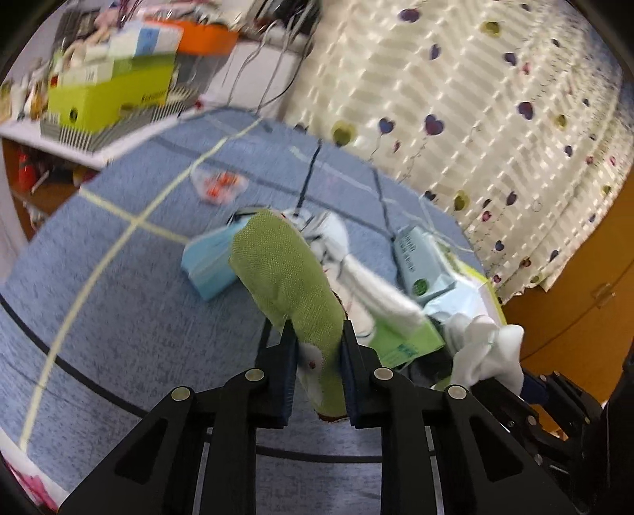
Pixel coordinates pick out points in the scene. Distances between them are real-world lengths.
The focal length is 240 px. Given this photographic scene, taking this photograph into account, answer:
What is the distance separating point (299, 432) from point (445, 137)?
2.547 ft

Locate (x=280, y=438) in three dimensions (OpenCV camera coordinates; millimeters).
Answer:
(-26, 126, 145)

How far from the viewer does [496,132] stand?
520mm

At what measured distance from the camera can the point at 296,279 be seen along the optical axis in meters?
0.11

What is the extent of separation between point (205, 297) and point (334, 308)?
128mm

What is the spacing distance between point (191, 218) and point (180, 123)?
0.893ft

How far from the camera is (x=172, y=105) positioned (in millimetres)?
355

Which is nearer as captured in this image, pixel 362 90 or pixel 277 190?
pixel 277 190

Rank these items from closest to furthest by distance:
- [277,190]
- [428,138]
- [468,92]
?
[277,190] → [468,92] → [428,138]

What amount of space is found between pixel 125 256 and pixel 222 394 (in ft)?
0.61

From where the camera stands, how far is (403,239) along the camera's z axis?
1.182 feet

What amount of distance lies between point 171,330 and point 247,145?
34.9 cm

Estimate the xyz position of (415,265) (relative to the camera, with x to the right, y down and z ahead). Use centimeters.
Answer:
(13.9, -0.1, 32.0)

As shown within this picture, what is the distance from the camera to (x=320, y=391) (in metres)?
0.10

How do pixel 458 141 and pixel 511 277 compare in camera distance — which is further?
pixel 511 277

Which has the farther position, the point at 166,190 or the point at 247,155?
the point at 247,155

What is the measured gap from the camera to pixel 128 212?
0.20 m

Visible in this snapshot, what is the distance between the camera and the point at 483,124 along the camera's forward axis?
0.49 metres

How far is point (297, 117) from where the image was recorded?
53.3 centimetres

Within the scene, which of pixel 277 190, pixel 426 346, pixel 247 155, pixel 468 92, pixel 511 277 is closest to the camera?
pixel 426 346

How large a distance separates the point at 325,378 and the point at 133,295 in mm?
165

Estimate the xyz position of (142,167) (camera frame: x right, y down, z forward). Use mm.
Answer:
(-227, -130, 243)

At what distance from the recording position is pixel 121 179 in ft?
0.71
